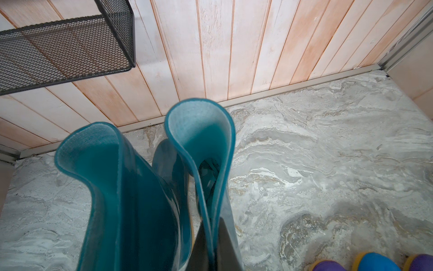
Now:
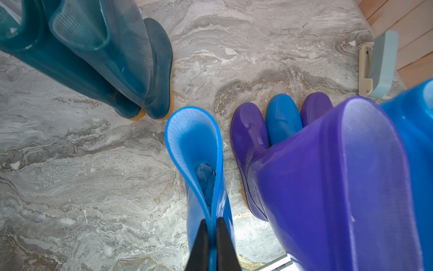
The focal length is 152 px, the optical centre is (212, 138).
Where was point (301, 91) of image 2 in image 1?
[397, 239]
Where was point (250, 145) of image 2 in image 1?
out of view
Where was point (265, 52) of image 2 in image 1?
[336, 177]
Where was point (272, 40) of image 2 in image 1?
[342, 163]
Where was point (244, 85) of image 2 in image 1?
[316, 221]
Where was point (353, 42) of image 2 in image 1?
out of view
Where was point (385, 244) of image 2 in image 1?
moved
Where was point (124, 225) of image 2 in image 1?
out of view
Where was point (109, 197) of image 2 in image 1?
out of view
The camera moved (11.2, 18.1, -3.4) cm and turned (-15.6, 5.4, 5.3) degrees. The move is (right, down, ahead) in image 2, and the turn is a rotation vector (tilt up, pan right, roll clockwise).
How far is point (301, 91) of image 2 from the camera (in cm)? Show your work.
In image 1: (397, 239)
Lens distortion: small, but non-square pixels can throw off triangulation
Depth by eye ≈ 40.8 cm
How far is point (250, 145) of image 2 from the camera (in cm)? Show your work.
In image 1: out of view, so can't triangulate
Depth by eye ≈ 30.8 cm
